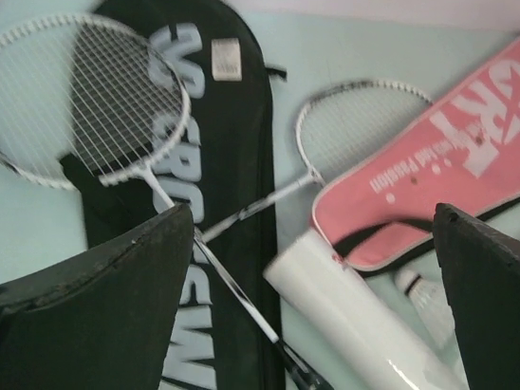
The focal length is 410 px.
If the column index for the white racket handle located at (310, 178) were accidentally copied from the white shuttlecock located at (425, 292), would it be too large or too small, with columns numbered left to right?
too large
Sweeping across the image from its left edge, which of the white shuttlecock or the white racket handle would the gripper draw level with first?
the white racket handle
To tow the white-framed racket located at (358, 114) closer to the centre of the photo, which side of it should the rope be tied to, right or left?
left
